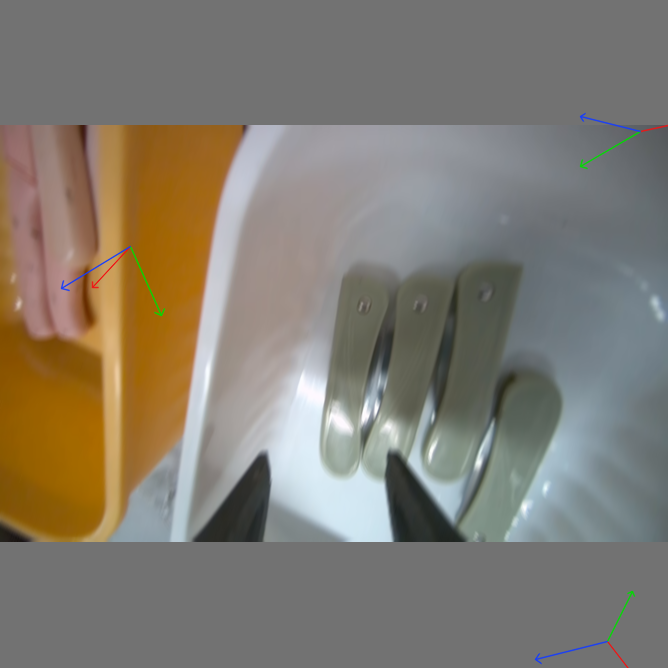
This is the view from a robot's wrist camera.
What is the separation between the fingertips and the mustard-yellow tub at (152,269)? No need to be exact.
3 inches from the fingertips.

